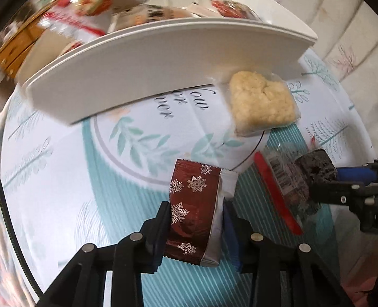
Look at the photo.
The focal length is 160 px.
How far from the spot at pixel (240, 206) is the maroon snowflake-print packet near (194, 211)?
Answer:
about 4.7 cm
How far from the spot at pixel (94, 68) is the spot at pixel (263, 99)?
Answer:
about 14.2 cm
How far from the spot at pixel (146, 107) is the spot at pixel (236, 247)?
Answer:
about 14.4 cm
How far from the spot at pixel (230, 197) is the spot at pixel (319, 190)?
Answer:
about 7.8 cm
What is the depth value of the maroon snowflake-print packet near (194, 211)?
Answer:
about 10.9 cm
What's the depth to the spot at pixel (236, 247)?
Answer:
about 7.0 cm
